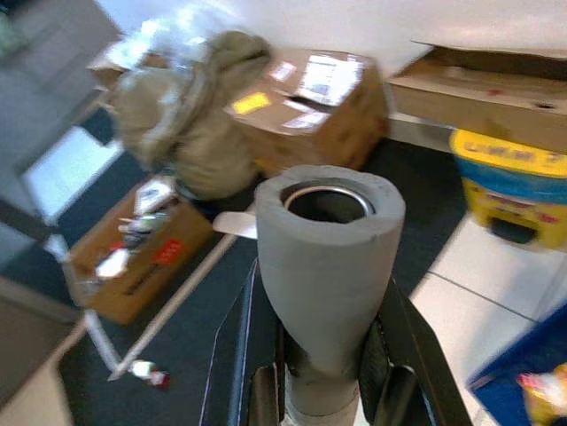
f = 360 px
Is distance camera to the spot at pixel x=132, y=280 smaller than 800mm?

no

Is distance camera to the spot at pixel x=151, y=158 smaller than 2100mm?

yes

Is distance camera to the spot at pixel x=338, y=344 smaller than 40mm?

no

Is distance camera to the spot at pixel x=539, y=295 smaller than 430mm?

no

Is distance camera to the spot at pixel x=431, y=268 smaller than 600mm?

no

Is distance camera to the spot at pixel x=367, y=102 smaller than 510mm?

no

